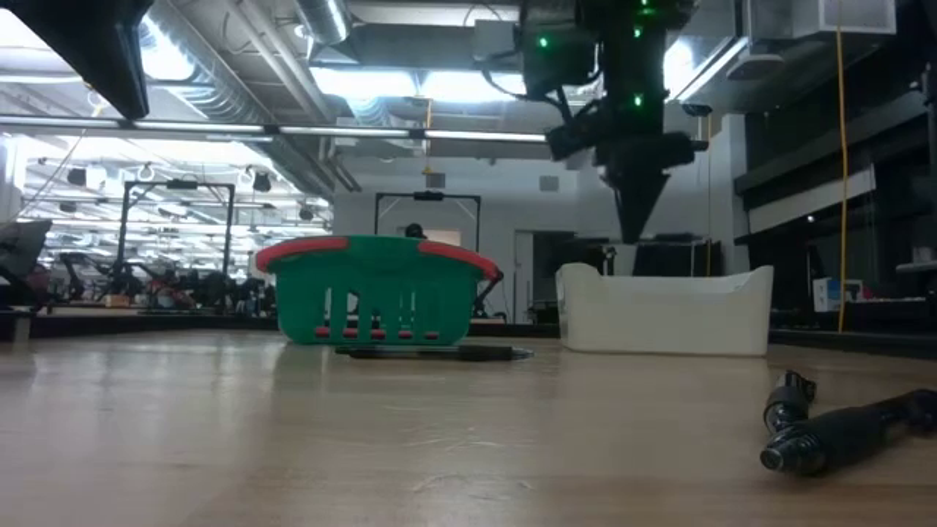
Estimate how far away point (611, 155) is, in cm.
40.5
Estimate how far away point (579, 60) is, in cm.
44.0
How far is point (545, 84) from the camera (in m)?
0.463
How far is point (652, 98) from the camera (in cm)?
43.4
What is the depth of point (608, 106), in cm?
44.2
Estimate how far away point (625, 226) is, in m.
0.472
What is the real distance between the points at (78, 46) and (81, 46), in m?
0.001
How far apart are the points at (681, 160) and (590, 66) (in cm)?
13.9
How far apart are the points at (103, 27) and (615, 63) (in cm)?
38.5
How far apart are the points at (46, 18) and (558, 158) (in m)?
0.376
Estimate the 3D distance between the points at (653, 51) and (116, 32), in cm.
40.4
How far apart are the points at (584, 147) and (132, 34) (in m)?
0.359
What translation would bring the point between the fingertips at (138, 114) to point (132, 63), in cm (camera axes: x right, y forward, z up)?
0.9, -1.9, 2.7
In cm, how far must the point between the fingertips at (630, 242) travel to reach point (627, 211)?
3.7
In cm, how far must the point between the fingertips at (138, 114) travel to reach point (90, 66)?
3.9
